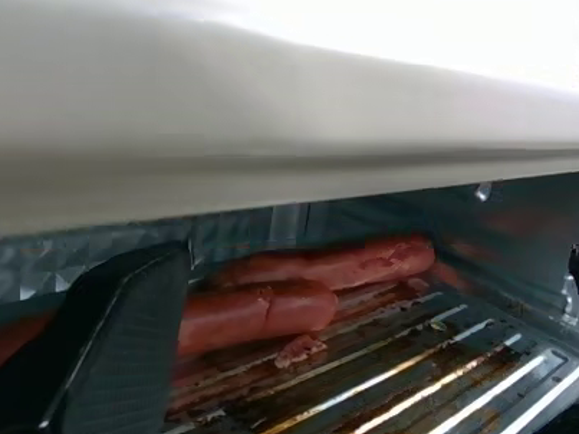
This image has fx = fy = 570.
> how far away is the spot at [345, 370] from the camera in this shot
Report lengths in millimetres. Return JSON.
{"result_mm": 276}
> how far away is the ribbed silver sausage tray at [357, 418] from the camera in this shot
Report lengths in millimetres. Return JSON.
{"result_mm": 245}
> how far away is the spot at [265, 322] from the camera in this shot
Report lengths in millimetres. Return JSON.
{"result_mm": 272}
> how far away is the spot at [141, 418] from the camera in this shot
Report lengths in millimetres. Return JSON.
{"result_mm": 77}
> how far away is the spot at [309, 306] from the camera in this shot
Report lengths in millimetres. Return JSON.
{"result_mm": 285}
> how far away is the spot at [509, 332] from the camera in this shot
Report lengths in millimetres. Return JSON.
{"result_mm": 326}
